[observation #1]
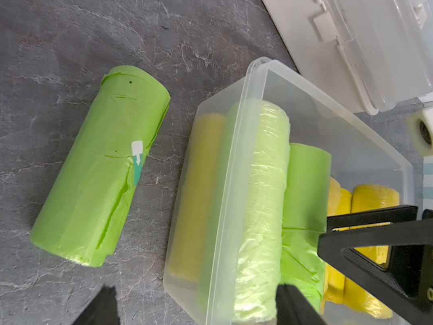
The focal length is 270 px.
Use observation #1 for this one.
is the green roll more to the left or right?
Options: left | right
left
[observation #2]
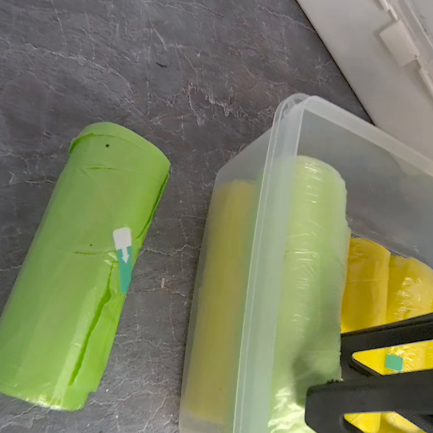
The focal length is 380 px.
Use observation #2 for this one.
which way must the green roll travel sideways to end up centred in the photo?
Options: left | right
right
